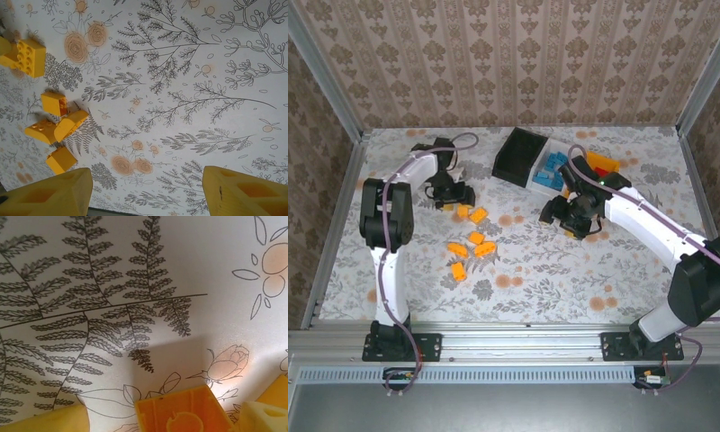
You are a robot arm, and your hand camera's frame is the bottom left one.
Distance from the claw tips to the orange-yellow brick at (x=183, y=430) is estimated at 1.2 cm.
